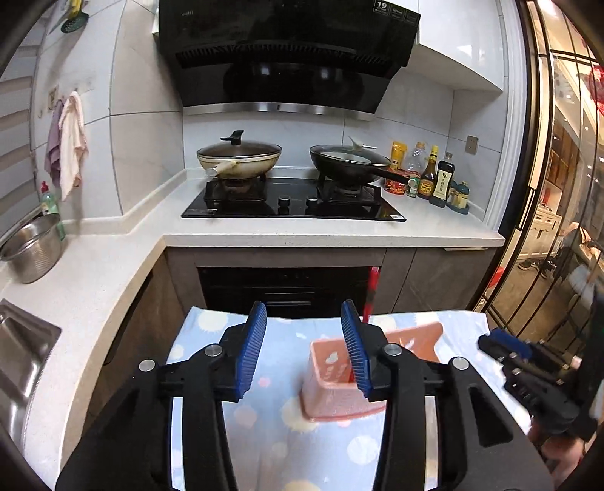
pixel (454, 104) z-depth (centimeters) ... 95.2
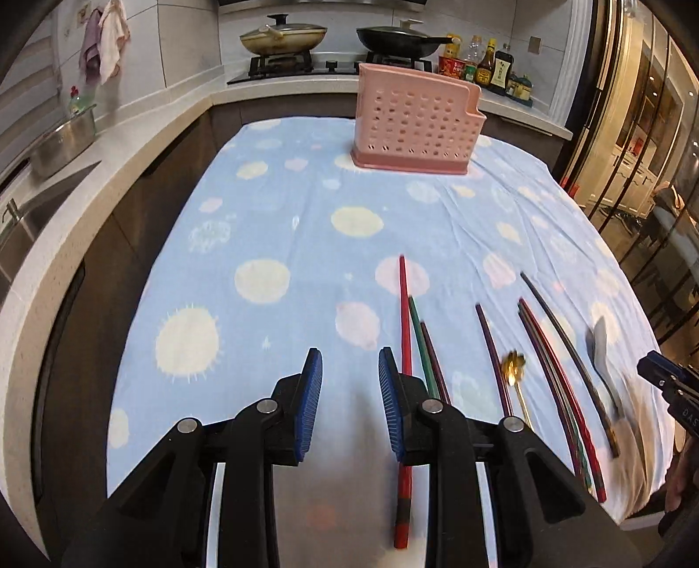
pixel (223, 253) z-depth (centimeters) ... 24.3
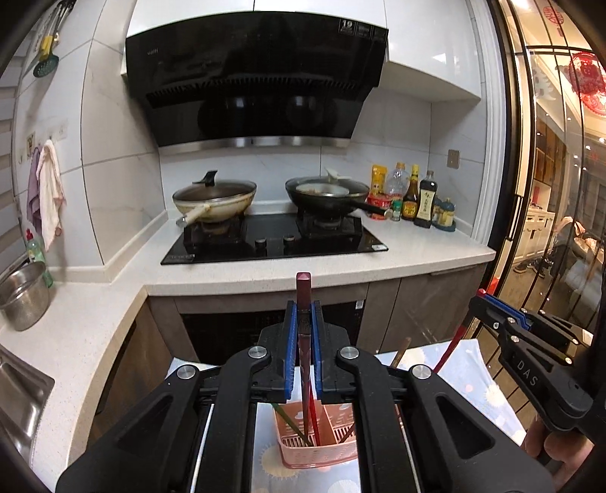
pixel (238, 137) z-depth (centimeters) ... 91.2
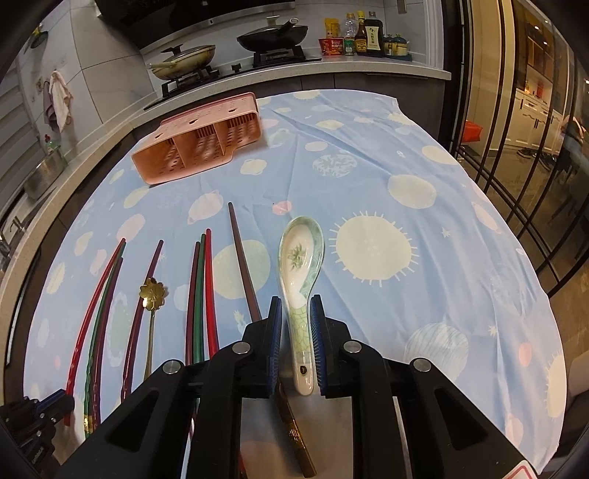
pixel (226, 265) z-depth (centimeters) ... 17.9
